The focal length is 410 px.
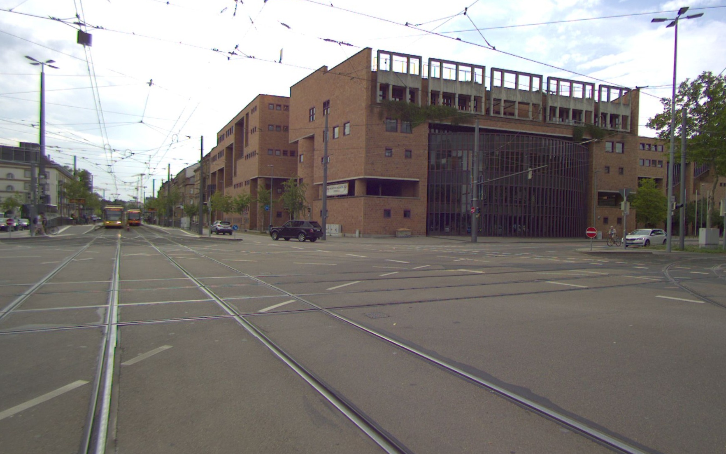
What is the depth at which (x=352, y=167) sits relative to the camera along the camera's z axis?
152 ft

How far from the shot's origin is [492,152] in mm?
46791

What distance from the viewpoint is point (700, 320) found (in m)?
6.78

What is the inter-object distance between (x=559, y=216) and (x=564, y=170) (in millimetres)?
5528

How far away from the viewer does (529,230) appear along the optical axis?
157ft

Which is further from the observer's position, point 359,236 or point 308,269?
point 359,236

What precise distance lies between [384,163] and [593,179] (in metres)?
29.9

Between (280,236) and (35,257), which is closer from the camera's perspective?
(35,257)

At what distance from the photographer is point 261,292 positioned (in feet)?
27.6

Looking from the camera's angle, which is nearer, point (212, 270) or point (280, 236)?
point (212, 270)

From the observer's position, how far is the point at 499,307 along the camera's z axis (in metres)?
7.41

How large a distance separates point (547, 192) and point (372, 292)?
152 feet

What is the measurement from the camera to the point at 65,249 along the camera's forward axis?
17795 mm

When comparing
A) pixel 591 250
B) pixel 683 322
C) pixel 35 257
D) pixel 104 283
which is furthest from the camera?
pixel 591 250

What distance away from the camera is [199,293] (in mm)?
8216

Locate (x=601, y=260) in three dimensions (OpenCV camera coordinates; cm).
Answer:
(1026, 139, 1745)

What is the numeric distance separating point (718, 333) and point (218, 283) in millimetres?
9311

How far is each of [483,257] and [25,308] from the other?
15617 mm

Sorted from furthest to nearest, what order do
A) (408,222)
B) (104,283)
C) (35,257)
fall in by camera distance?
(408,222)
(35,257)
(104,283)

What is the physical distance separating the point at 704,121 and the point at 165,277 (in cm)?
3982

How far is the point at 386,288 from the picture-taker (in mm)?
9446

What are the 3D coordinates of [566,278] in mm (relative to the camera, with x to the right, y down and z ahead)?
(5896, 1421, 11757)

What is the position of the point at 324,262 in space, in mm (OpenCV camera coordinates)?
(-1388, 1217, 14403)
